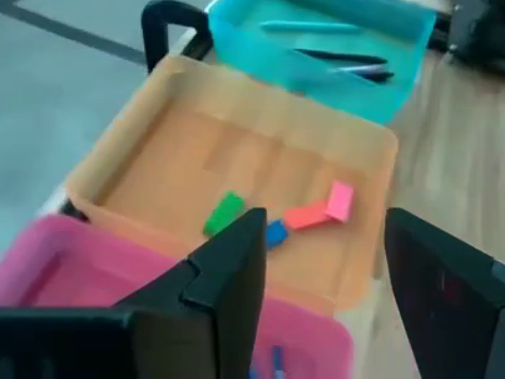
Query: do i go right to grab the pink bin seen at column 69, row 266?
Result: No.
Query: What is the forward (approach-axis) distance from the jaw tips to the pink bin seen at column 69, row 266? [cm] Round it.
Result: 20 centimeters.
